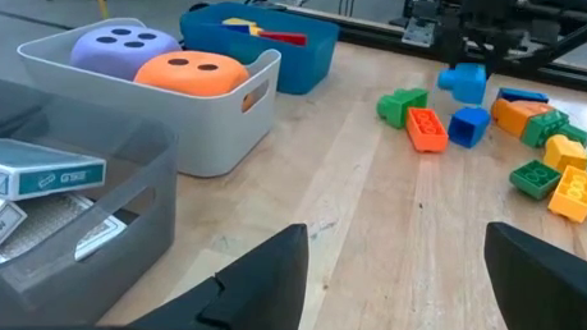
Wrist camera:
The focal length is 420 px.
Q: Would you say the green brick at pixel (533, 178) is wider than 0.9 in?
A: Yes.
Q: what depth is the blue brick at pixel (471, 119) at
Reply in plain English.
A: Measured from the camera, the blue brick at pixel (471, 119) is 18.7 in away.
Q: Width of the blue brick at pixel (471, 119) please. Reply in plain English.
A: The blue brick at pixel (471, 119) has a width of 1.6 in.
Q: In this picture, how far from the camera is the green brick at pixel (533, 178)? Reply in plain English.
A: The green brick at pixel (533, 178) has a depth from the camera of 16.1 in.
